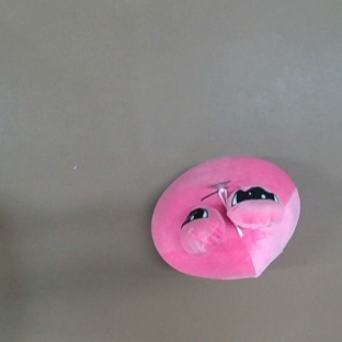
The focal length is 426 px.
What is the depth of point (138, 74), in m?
0.576
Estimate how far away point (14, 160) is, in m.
0.601
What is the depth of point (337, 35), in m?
0.558
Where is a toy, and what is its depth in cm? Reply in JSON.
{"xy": [228, 218], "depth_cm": 44.7}
